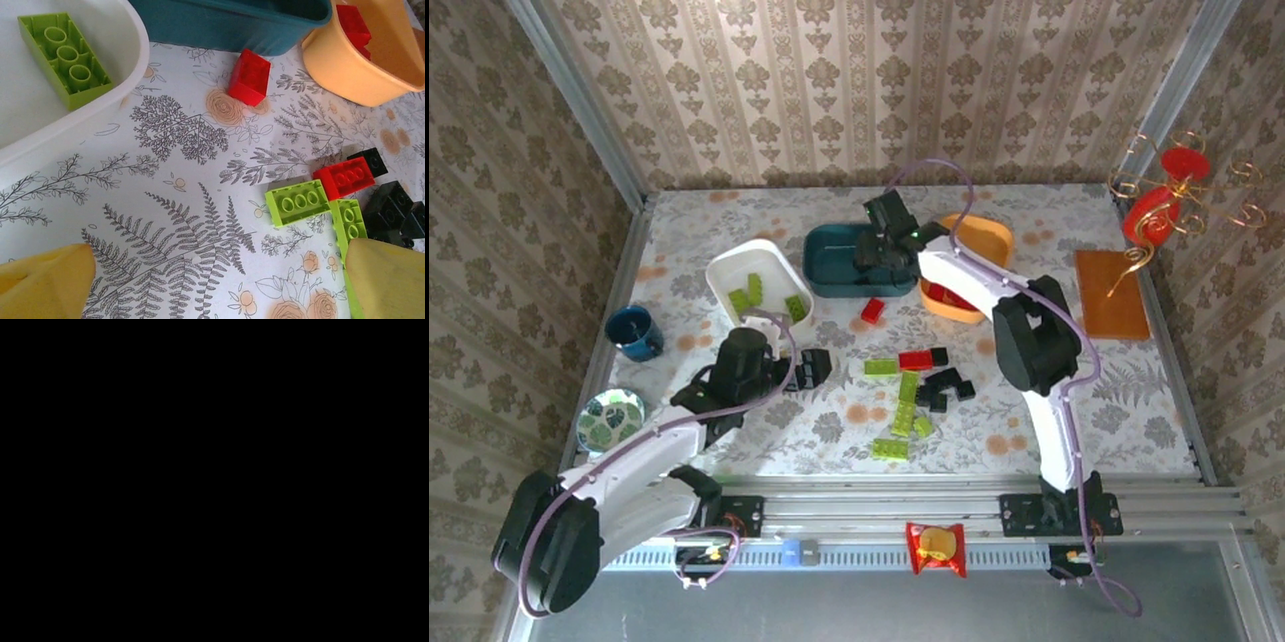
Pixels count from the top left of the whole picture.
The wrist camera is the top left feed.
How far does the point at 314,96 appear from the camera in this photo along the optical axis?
318 mm

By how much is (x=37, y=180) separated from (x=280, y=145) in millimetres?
206

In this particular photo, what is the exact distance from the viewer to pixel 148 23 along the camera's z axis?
208mm

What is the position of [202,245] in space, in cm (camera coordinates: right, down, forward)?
(-0.9, 6.4, 19.2)

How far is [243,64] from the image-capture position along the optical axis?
248 millimetres

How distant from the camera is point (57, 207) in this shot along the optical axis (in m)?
0.160

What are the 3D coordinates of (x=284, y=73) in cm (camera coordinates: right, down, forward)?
(8.3, -10.3, 30.8)

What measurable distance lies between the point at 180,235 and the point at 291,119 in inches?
6.98

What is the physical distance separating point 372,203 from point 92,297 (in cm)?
27.7

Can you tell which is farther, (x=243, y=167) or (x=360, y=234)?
(x=360, y=234)

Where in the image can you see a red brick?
(343, 178)

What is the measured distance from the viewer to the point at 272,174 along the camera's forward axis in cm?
24.5

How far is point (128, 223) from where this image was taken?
175 mm

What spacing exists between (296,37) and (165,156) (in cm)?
18.6

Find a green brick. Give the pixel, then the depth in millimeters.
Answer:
[297, 201], 235 millimeters

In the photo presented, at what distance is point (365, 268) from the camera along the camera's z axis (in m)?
0.082

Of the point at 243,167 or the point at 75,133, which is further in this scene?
the point at 243,167

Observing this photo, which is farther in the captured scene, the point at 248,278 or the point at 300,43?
the point at 300,43

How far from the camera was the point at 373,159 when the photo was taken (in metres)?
0.287
